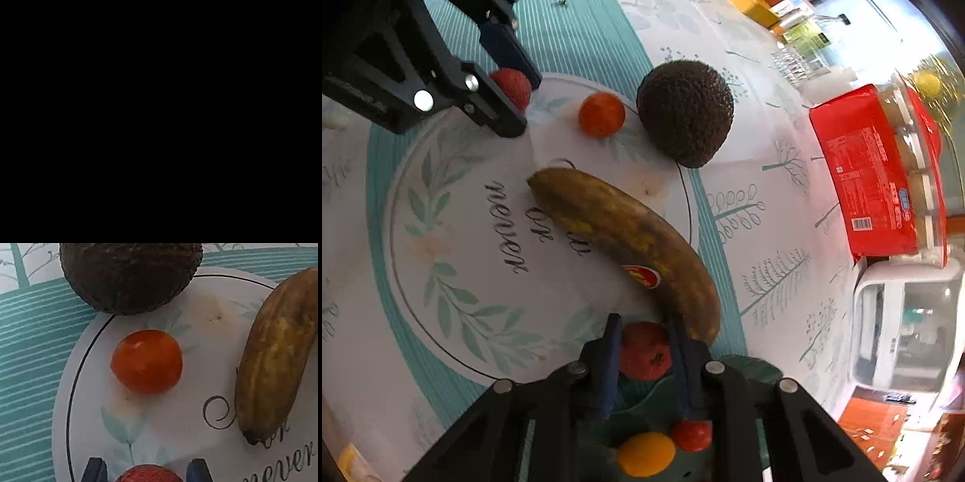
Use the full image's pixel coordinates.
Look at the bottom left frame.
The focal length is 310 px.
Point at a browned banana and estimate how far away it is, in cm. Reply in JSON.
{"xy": [283, 351], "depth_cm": 13.0}
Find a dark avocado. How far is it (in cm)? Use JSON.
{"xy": [131, 250], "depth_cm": 11.0}
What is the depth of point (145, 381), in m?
0.13
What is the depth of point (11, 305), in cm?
14.9
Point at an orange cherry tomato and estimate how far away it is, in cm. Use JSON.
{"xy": [146, 361], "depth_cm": 12.6}
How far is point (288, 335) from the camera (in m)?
0.13
